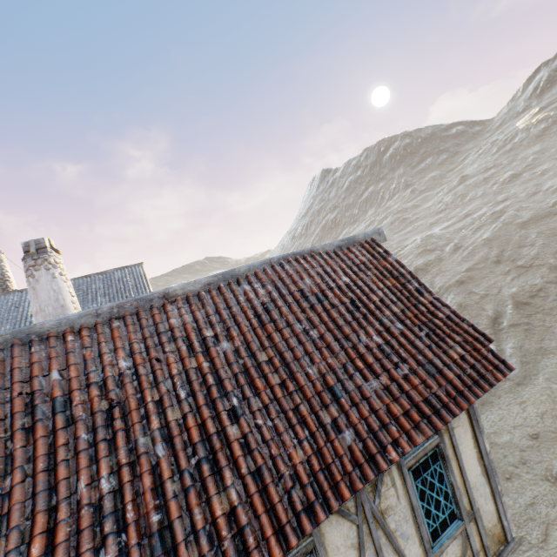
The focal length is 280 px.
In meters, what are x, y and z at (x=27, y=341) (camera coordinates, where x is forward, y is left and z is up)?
(4.05, 3.66, -0.92)

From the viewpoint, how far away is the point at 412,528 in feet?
13.3

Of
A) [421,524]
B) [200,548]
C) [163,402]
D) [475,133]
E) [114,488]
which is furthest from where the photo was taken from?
[475,133]

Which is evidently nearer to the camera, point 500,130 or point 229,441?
point 229,441

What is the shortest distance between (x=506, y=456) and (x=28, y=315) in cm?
2603

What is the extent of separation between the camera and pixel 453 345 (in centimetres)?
498

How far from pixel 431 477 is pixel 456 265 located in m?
34.6

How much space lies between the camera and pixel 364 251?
22.0 feet

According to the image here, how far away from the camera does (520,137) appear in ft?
184

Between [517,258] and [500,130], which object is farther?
[500,130]

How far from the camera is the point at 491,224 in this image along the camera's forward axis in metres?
35.6

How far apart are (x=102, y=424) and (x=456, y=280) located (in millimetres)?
34096

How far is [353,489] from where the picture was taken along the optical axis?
3.32m

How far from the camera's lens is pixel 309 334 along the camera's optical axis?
4785 millimetres

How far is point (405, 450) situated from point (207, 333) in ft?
10.7

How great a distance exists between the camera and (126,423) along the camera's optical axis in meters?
3.55

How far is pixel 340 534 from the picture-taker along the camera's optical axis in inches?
141

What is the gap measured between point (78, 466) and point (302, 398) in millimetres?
2787

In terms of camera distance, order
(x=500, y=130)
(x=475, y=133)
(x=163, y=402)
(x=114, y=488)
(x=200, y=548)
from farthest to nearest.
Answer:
(x=475, y=133), (x=500, y=130), (x=163, y=402), (x=114, y=488), (x=200, y=548)

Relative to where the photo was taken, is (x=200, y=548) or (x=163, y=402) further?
(x=163, y=402)

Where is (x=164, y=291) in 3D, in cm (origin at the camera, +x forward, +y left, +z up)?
(491, 202, -24)

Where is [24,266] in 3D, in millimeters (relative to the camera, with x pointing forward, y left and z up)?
(6199, 5647, 262)

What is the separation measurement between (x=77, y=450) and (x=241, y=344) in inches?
92.5
